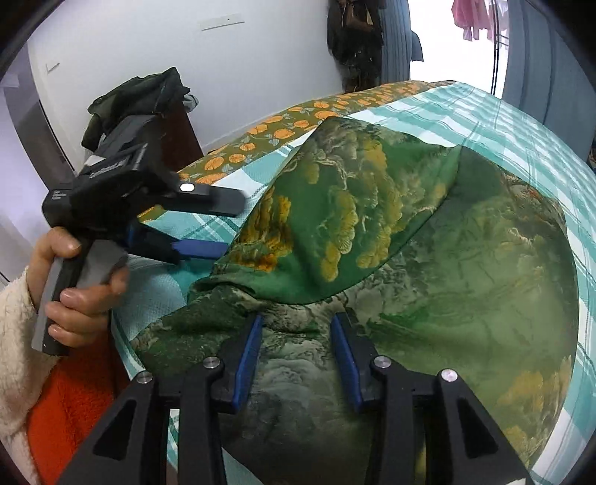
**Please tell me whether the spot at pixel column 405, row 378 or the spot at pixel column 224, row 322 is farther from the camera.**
spot at pixel column 224, row 322

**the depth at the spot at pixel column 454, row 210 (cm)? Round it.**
13

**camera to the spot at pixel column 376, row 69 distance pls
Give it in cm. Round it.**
163

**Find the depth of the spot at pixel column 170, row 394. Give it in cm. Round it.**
6

